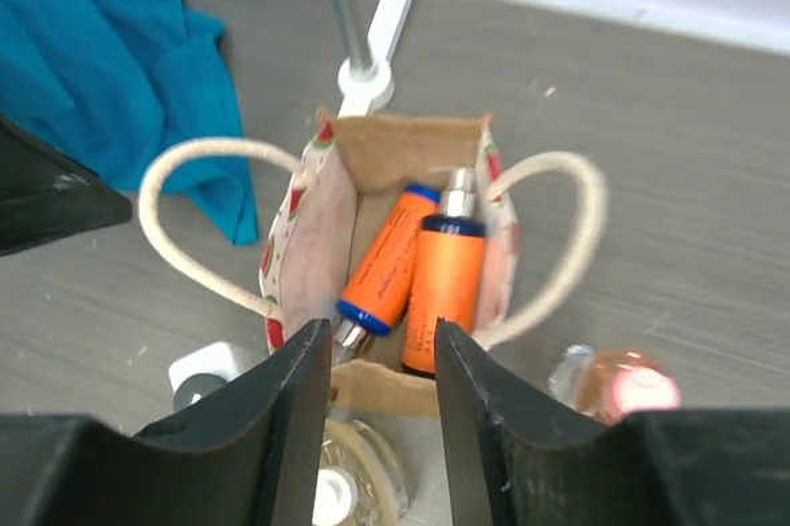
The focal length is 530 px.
Measured left/right from the fingertips, the small orange pump bottle at x=371, y=306 sits 1.3 centimetres to the left.
With the gripper as reference, the pink-capped bottle at x=609, y=384 sits to the right.
Measured along the approach axis, the fingertips are short of the small orange pump bottle at x=371, y=306 by 18.2 centimetres.
